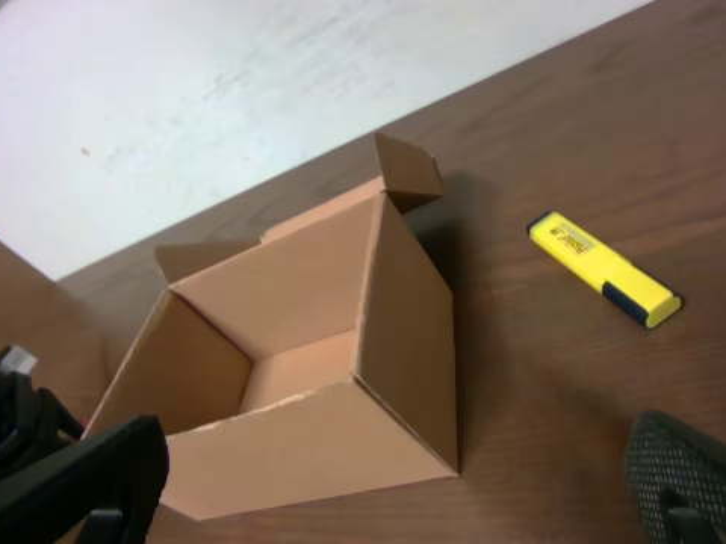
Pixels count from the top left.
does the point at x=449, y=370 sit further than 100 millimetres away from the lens yes
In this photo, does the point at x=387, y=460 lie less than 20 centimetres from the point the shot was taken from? no
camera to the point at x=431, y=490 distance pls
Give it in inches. 10.1 inches
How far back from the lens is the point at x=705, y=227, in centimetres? 26.9 centimetres
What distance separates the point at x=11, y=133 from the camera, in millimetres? 757 millimetres
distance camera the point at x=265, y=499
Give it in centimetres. 29.7 centimetres
